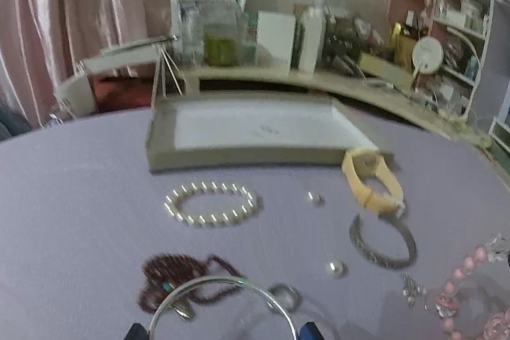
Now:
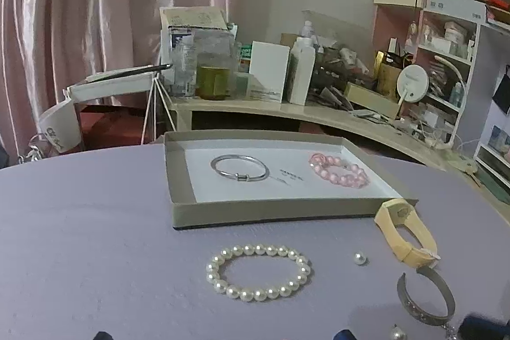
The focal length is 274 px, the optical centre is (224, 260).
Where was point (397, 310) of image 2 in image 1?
[343, 247]
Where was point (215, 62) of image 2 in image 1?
[221, 32]
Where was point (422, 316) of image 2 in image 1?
[372, 256]
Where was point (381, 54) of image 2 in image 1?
[399, 26]
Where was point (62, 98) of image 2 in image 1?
[77, 70]
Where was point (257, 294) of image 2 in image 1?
[203, 221]
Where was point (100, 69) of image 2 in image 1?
[116, 42]
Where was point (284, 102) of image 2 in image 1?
[293, 69]
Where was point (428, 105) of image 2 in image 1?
[444, 78]
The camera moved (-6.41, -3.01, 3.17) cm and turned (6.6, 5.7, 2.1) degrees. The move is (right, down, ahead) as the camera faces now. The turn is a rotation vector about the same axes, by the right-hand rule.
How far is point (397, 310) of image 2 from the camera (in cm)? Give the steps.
Match in image 1: (343, 247)
Lens distortion: too large to triangulate
Depth by eye ≈ 18.8 cm
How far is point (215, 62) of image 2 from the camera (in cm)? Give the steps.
Match in image 1: (221, 32)
Lens distortion: too large to triangulate
Depth by eye ≈ 60.7 cm
